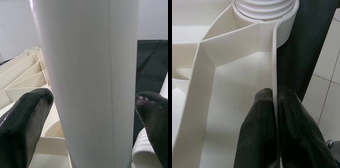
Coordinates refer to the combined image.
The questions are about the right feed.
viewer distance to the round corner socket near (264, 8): 0.134 metres
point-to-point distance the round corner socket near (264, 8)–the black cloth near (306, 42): 0.080 metres
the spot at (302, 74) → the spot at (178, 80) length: 0.137 metres
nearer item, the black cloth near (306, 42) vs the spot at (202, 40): The spot at (202, 40)
